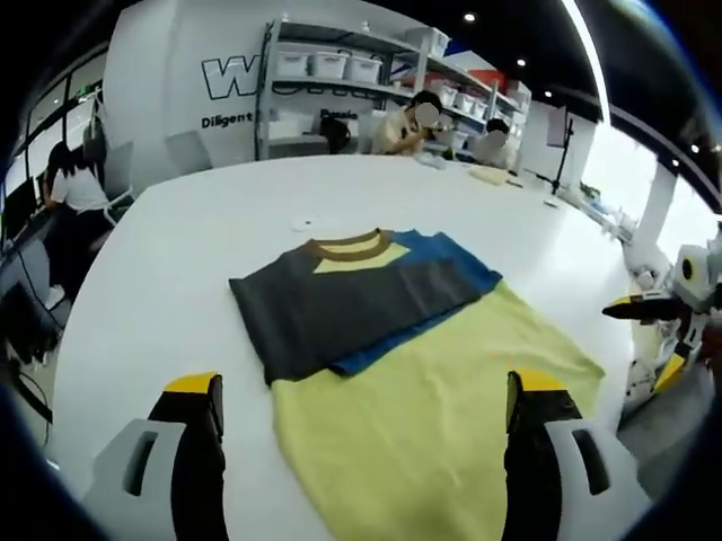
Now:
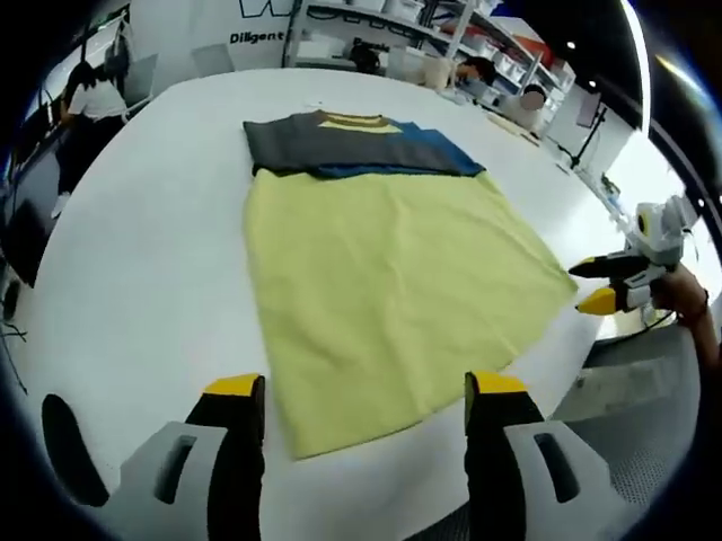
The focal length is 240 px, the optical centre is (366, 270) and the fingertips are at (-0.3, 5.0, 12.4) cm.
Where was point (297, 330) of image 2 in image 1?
out of view
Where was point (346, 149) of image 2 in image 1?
[362, 316]
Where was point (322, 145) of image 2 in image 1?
[333, 317]
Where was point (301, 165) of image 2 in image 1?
[318, 359]
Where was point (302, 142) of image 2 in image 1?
[308, 312]
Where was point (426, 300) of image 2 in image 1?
[479, 481]
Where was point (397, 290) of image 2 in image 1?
[454, 487]
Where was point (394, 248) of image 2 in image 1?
[443, 445]
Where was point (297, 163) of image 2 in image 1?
[313, 359]
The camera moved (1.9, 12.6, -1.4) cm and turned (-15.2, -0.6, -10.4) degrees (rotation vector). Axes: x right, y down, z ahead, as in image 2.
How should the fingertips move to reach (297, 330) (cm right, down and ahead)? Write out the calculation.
In image 1: out of view, so can't triangulate
Estimated depth ≈ 13.9 cm
Right of the camera ≈ -4.2 cm
Down from the camera ≈ 3.7 cm
Offset = (right, down, depth) − fingertips = (-4.2, 3.7, 13.9) − (-0.3, 5.0, 12.4) = (-3.9, -1.3, 1.5) cm
Is that point where the fingertips would close? maybe
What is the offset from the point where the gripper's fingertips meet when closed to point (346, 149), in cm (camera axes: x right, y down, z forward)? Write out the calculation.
In image 1: (362, 316)
Lens distortion: too large to triangulate
Estimated depth ≈ 26.9 cm
Right of the camera ≈ -2.4 cm
Down from the camera ≈ -15.0 cm
Offset = (right, down, depth) − fingertips = (-2.4, -15.0, 26.9) − (-0.3, 5.0, 12.4) = (-2.1, -20.0, 14.5) cm
Is that point where the fingertips would close? no
